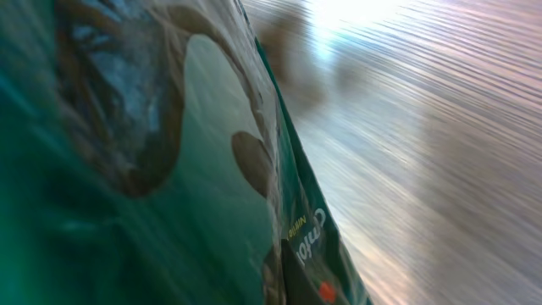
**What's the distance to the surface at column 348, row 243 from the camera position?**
8.6 inches

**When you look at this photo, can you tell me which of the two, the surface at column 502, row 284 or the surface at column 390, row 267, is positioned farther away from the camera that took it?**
the surface at column 390, row 267

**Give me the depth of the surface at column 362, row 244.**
8.3 inches

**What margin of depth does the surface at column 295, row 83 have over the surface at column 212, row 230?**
7.8 inches

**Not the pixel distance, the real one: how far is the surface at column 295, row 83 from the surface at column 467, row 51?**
5.4 inches

